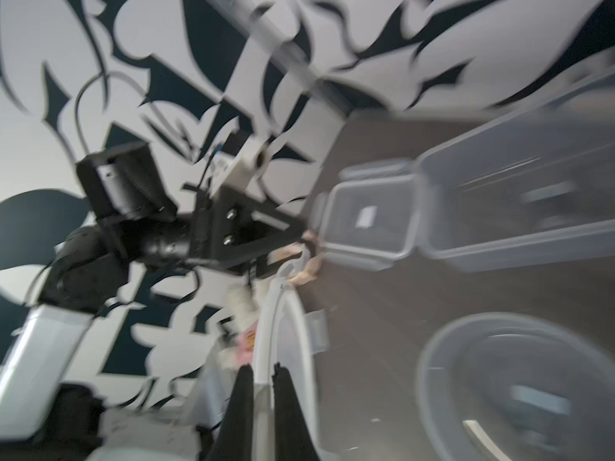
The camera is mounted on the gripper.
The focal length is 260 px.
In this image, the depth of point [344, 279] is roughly 54.1 centimeters.
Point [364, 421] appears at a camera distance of 42.3 centimeters.
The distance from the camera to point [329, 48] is 55.4 centimeters.
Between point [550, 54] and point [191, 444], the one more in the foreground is point [550, 54].
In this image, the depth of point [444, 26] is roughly 40.1 centimeters.
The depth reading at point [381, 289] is 47.5 centimeters.
